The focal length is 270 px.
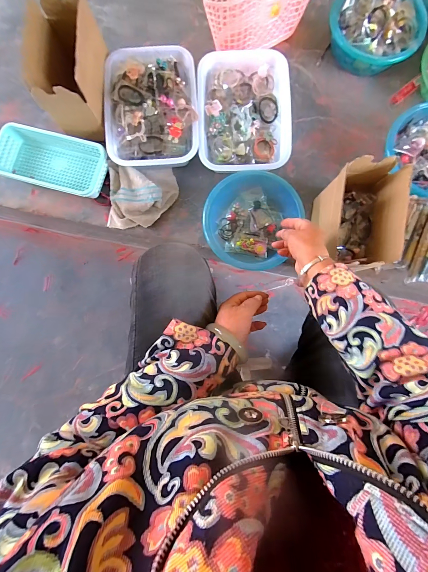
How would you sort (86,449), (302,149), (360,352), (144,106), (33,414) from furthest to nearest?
(33,414), (302,149), (144,106), (360,352), (86,449)

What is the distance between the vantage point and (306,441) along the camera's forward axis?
21.8 centimetres

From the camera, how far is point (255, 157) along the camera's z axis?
0.64m

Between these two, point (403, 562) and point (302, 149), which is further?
point (302, 149)

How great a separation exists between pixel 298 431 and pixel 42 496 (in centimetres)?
21.2

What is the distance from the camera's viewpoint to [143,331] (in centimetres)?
38.0

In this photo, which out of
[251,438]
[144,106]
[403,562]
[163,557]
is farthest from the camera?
[144,106]

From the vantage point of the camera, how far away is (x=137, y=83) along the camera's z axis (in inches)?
23.49

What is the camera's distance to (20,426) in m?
0.80

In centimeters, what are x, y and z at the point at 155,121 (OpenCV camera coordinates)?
(-13.3, -37.5, 60.5)

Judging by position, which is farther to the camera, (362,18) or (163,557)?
(362,18)

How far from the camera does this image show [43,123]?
0.71 m

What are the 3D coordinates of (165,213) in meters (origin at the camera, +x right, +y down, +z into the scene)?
(-0.124, -0.183, 0.673)

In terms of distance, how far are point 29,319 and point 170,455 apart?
83.0 centimetres

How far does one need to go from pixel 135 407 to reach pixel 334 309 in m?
0.28

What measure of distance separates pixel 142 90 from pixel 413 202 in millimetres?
654

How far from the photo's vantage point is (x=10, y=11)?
711 millimetres

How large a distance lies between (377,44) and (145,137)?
58.5 cm

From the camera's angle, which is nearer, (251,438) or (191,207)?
(251,438)

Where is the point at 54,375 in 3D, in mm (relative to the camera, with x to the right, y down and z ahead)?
(-487, 272, 812)

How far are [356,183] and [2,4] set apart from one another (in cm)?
103.0

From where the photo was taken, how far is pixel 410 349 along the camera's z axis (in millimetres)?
300

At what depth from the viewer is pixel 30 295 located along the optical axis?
851mm
